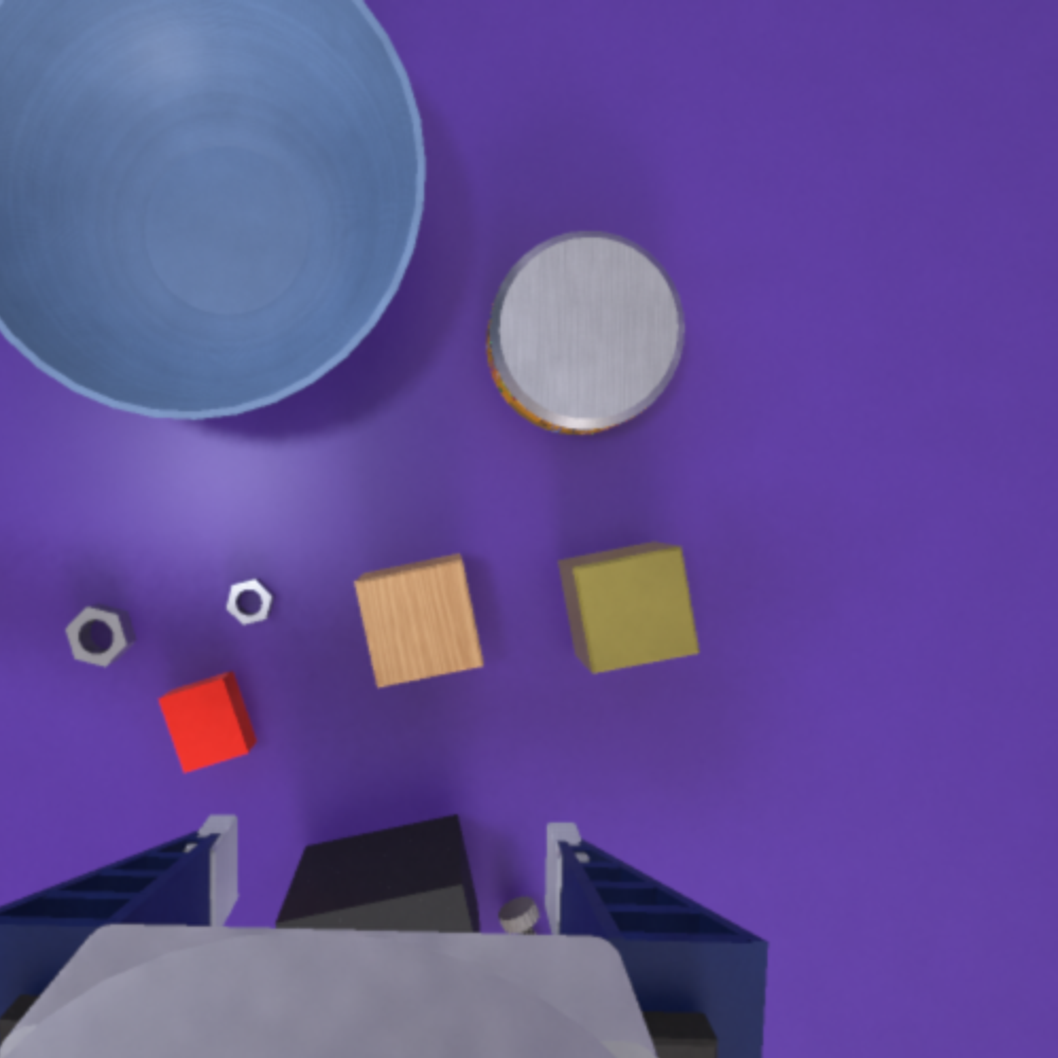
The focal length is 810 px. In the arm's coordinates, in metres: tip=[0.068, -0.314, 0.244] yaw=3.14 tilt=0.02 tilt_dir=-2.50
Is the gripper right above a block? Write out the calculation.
Block: pixel (418, 620)
Going straight down, the gripper lands at: (417, 666)
Error right in the picture ~ 0.000 m
Error up in the picture ~ 0.020 m
Picture right, in the arm's axes = (cos(yaw), sin(yaw)) = (cos(3.14), sin(3.14)) = (-1.000, 0.002)
Picture up, in the arm's axes = (-sin(yaw), cos(yaw)) = (-0.002, -1.000)
Move = error right * picture right + error up * picture up = 0.000 * (-1.000, 0.002) + 0.020 * (-0.002, -1.000) = (0.000, -0.020) m
Target = tip + move = (0.068, -0.314) + (0.000, -0.020) = (0.068, -0.334) m
Distance to move = sqrt(0.000**2 + (-0.020)**2) = 0.02000 m
Lined up (within 0.02 m)? 0.02000 >= 0.02, so no
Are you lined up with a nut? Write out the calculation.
Nut: pixel (240, 609)
Going straight down, the gripper lands at: (417, 666)
Error right in the picture ~ -0.087 m
Error up in the picture ~ 0.019 m
Picture right, in the arm's axes = (cos(yaw), sin(yaw)) = (cos(3.14), sin(3.14)) = (-1.000, 0.002)
Picture up, in the arm's axes = (-sin(yaw), cos(yaw)) = (-0.002, -1.000)
Move = error right * picture right + error up * picture up = -0.087 * (-1.000, 0.002) + 0.019 * (-0.002, -1.000) = (0.087, -0.019) m
Target = tip + move = (0.068, -0.314) + (0.087, -0.019) = (0.155, -0.333) m
Distance to move = sqrt(0.087**2 + (-0.019)**2) = 0.089 m
Lined up (within 0.02 m)? 0.089 >= 0.02, so no
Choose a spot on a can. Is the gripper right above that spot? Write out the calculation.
Can: pixel (584, 333)
Going straight down, the gripper lands at: (417, 666)
Error right in the picture ~ 0.070 m
Error up in the picture ~ 0.144 m
Picture right, in the arm's axes = (cos(yaw), sin(yaw)) = (cos(3.14), sin(3.14)) = (-1.000, 0.002)
Picture up, in the arm's axes = (-sin(yaw), cos(yaw)) = (-0.002, -1.000)
Move = error right * picture right + error up * picture up = 0.070 * (-1.000, 0.002) + 0.144 * (-0.002, -1.000) = (-0.070, -0.144) m
Target = tip + move = (0.068, -0.314) + (-0.070, -0.144) = (-0.002, -0.458) m
Distance to move = sqrt((-0.070)**2 + (-0.144)**2) = 0.160 m
Lined up (within 0.02 m)? 0.160 >= 0.02, so no
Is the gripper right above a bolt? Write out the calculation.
Bolt: pixel (518, 917)
Going straight down, the gripper lands at: (417, 666)
Error right in the picture ~ 0.049 m
Error up in the picture ~ -0.126 m
Picture right, in the arm's axes = (cos(yaw), sin(yaw)) = (cos(3.14), sin(3.14)) = (-1.000, 0.002)
Picture up, in the arm's axes = (-sin(yaw), cos(yaw)) = (-0.002, -1.000)
Move = error right * picture right + error up * picture up = 0.049 * (-1.000, 0.002) + (-0.126) * (-0.002, -1.000) = (-0.049, 0.126) m
Target = tip + move = (0.068, -0.314) + (-0.049, 0.126) = (0.019, -0.188) m
Distance to move = sqrt((-0.049)**2 + 0.126**2) = 0.135 m
Lined up (within 0.02 m)? 0.135 >= 0.02, so no
